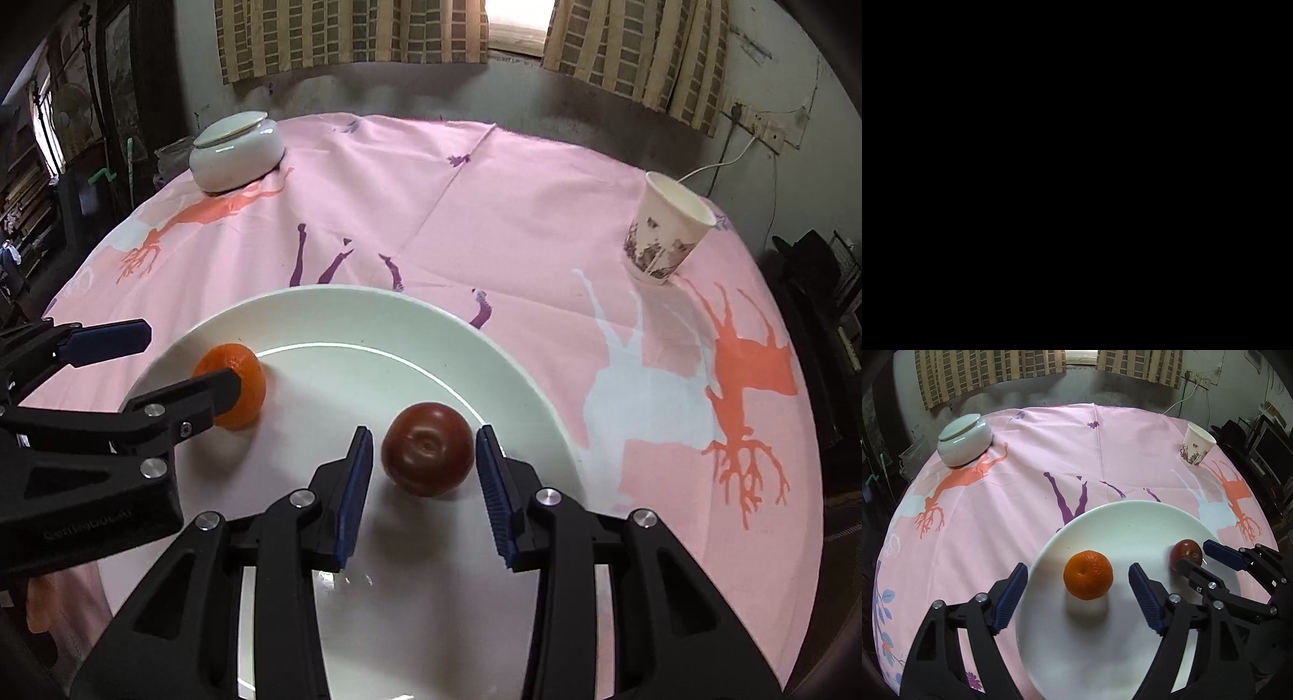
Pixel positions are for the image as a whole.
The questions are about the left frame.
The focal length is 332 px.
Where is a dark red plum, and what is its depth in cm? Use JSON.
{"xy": [429, 457], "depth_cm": 11.2}
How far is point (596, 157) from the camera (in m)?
0.380
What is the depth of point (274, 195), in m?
0.315
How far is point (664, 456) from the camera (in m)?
0.152
